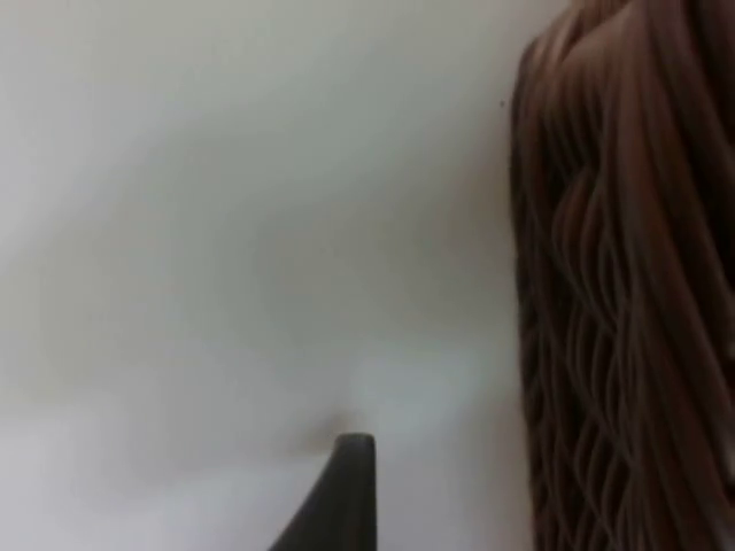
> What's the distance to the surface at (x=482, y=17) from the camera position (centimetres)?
~12.4 cm
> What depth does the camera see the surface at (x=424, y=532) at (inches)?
~6.1 in
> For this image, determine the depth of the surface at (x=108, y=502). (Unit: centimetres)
~12.0 cm
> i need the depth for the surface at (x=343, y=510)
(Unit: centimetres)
~12.0 cm
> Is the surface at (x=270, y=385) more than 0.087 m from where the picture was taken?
yep
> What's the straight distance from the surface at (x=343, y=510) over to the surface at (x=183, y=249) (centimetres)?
~5.1 cm
